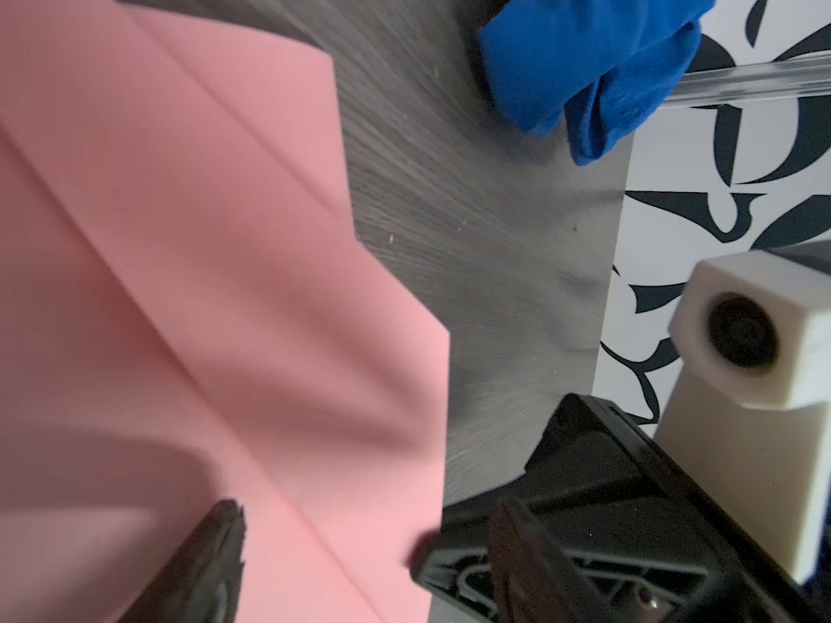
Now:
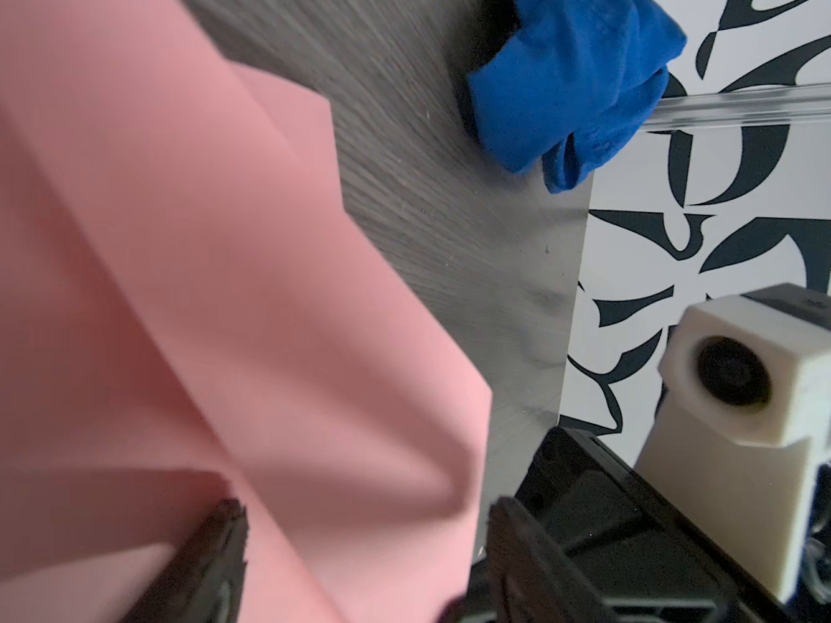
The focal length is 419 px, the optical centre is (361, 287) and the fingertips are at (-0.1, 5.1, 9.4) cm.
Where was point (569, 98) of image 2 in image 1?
[583, 48]
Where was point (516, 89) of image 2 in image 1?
[526, 40]
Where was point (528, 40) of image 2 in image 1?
out of view
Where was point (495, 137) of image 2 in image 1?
[507, 93]
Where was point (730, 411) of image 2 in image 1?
[739, 373]
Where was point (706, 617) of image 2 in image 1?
[699, 585]
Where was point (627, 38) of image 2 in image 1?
out of view
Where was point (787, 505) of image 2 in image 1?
[804, 476]
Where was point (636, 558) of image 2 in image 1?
[626, 518]
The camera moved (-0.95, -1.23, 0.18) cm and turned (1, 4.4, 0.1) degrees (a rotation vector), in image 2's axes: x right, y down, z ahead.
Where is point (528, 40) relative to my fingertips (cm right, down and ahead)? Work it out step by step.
Match in image 1: out of view, so can't triangulate
Depth ≈ 16.3 cm
Right of the camera ≈ 6.5 cm
Down from the camera ≈ -9.0 cm
Offset = (right, down, depth) − fingertips = (6.5, -9.0, 16.3) − (-0.1, 5.1, 9.4) = (6.6, -14.1, 6.9) cm
Between the fingers? no
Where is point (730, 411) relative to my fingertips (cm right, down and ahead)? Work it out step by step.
Match in image 1: (739, 373)
Lens distortion: small
With the camera's turn undone = (739, 373) rotated by (-1, -4.4, -0.1) degrees = (686, 374)
Shift in x = 686 − 730 = -44 px
Pixels from centre = 686 − 361 = 325 px
Depth = (focal length × move right − pixels from centre × move ahead) ÷ shift = (419 × (-0.95) − 325 × 0.18) ÷ (-44) = (-398.05 − 58.5) ÷ (-44) = -456.55 ÷ (-44) = 10.4 cm
Right of the camera ≈ 9.2 cm
Down from the camera ≈ 2.9 cm
Offset = (right, down, depth) − fingertips = (9.2, 2.9, 10.4) − (-0.1, 5.1, 9.4) = (9.3, -2.2, 1.0) cm
Between the fingers? no
